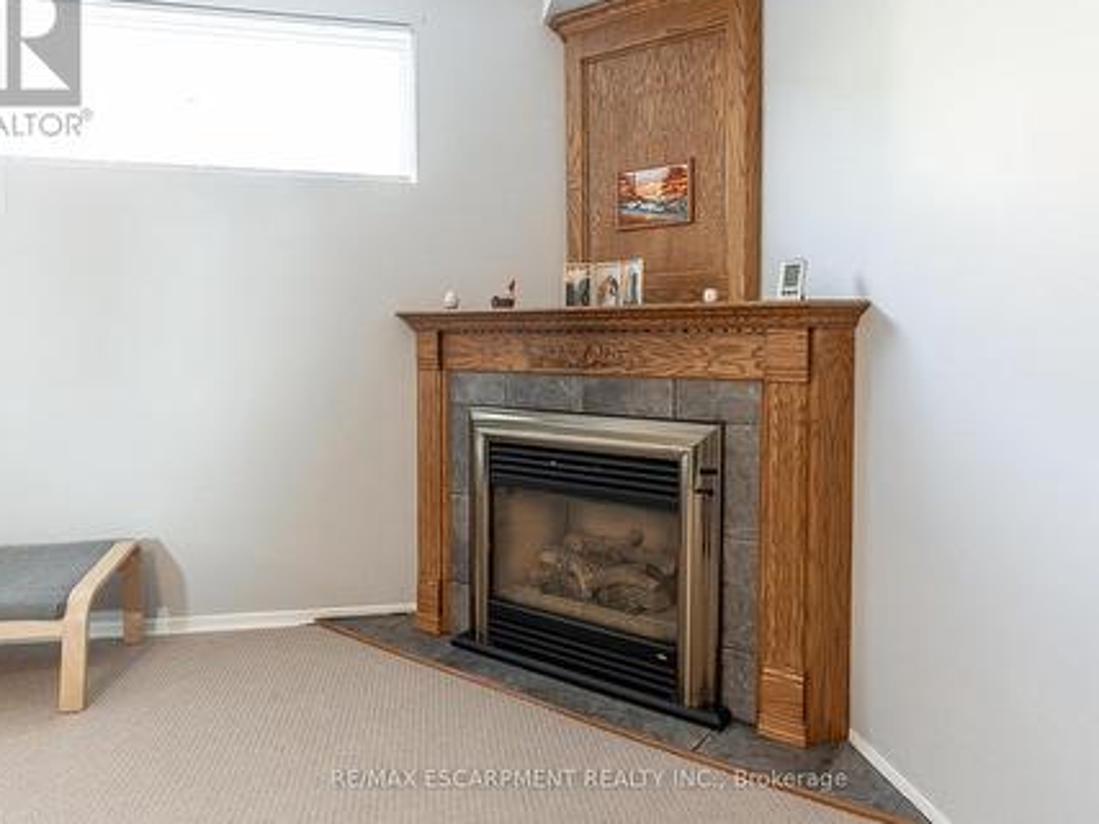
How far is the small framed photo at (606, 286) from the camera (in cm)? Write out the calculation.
Edges: (606, 261), (606, 306)
Real span ≈ 15.9 cm
Apparent span = 306 − 261 = 45 px
Focal length ≈ 860 px
Distance from the camera = focal length × real span ÷ apparent span = 860 × 15.9 ÷ 45 = 303.9 cm
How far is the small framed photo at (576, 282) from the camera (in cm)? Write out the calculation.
Edges: (577, 262), (578, 306)
Real span ≈ 15.8 cm
Apparent span = √((578 − 577)² + (306 − 262)²) = 44 px
Distance from the camera = focal length × real span ÷ apparent span = 860 × 15.8 ÷ 44 = 308.8 cm
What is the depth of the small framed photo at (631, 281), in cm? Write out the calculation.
Edges: (633, 258), (632, 305)
Real span ≈ 16.2 cm
Apparent span = √((633 − 632)² + (305 − 258)²) = 47 px
Distance from the camera = focal length × real span ÷ apparent span = 860 × 16.2 ÷ 47 = 296.4 cm
